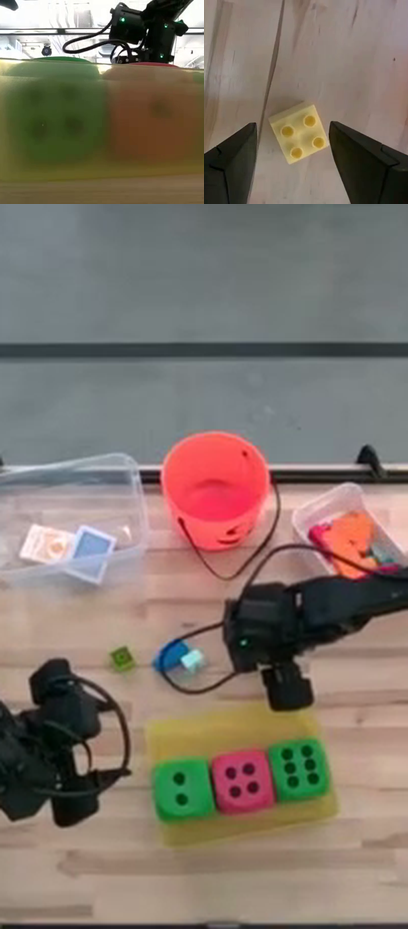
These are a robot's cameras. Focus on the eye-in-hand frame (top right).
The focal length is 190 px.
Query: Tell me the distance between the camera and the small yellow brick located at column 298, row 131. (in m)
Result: Roughly 0.125 m.
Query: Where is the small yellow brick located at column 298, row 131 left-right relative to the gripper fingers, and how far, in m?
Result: I'd say 0.003 m to the right.
